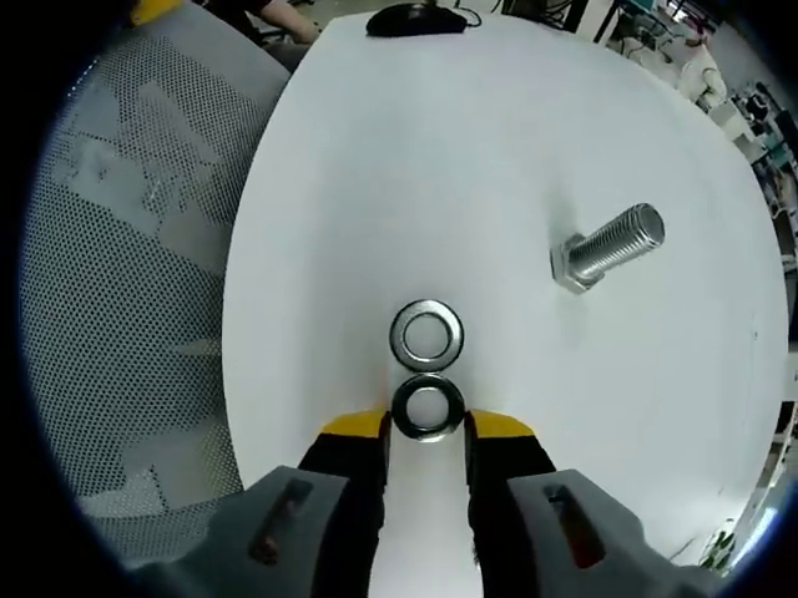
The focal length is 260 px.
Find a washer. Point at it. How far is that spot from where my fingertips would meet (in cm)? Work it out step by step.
Where the fingertips would meet: at (438, 404), depth ~ 12.8 cm
Washer: at (433, 308), depth ~ 13.1 cm
Forward = object depth - fingertip depth = 13.1 - 12.8 = 0.3 cm
Right of the fingertips ~ -0.3 cm
Down from the fingertips ~ -5.0 cm
Straight-line distance = sqrt(forward**2 + right**2 + down**2) = sqrt(0.3**2 + (-0.3)**2 + (-5.0)**2) = 5.0 cm
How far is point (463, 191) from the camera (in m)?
0.143
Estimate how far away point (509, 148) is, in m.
0.148
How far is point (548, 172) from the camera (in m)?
0.145
